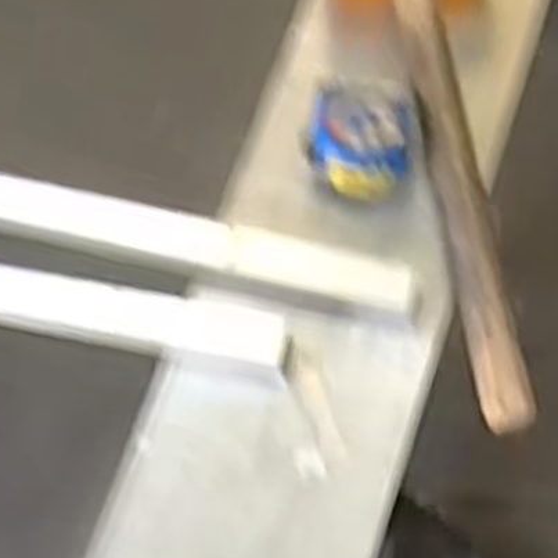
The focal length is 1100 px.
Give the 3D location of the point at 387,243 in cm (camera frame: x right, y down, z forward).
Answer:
(6.6, -2.2, 67.6)

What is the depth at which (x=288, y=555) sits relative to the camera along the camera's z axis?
0.606 metres

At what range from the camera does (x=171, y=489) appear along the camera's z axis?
24.50 inches

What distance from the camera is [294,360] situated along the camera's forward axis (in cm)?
64.6

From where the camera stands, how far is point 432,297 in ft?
2.165

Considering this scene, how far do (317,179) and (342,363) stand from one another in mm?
119

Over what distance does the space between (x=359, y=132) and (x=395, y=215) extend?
5.9cm

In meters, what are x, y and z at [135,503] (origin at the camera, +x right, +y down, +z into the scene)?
(-0.080, 0.125, 0.620)

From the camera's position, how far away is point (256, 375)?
25.39 inches

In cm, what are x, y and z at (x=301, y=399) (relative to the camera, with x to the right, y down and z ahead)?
(1.3, 7.0, 63.7)

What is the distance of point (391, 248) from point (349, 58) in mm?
144

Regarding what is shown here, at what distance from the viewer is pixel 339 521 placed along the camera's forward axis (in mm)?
608

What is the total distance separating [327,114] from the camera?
67.3cm

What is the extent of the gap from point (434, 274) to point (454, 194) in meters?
0.050

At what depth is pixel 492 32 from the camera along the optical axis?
2.366ft

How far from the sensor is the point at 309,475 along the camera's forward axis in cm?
61.8

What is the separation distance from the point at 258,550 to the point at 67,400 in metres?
0.889
